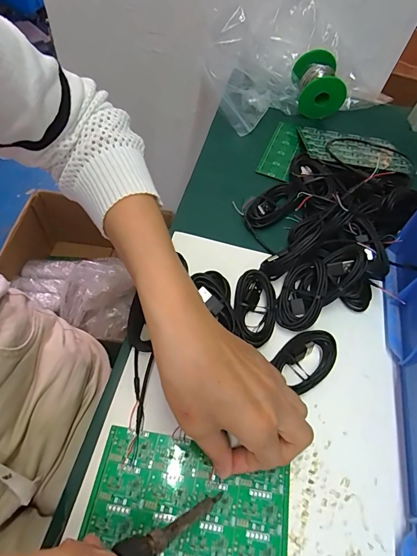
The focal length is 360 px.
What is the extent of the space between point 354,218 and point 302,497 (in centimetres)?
26.1

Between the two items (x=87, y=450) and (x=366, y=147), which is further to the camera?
(x=366, y=147)

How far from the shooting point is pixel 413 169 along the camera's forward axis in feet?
1.440

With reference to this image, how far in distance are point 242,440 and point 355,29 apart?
2.331ft

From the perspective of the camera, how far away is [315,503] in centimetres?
28.2

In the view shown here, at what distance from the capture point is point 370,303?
14.43 inches

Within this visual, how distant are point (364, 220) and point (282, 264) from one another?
10.3 cm

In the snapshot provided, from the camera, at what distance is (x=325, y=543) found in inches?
10.60

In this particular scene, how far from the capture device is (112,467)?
0.929 ft

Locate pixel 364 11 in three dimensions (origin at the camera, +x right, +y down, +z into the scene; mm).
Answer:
(260, -445, 551)

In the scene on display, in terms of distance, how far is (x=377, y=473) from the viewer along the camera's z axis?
0.295 m

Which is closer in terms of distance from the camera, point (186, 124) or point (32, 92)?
point (32, 92)

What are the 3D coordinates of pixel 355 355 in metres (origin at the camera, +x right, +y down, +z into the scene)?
(0.142, 0.072, 0.342)

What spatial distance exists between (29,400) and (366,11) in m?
0.742

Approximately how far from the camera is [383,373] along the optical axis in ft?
1.102

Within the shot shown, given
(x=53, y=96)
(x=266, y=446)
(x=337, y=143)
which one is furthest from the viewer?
(x=337, y=143)

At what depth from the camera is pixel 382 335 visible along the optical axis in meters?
0.352

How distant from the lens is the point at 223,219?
409mm

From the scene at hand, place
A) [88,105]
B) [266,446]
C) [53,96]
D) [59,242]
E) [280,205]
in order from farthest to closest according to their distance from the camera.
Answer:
[59,242] > [280,205] > [88,105] > [53,96] > [266,446]

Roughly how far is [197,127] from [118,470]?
2.112ft

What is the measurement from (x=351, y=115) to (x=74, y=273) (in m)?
0.763

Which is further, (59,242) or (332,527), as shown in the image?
(59,242)

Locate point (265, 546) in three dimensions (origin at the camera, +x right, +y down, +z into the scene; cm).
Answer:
(4.1, 18.9, 26.6)
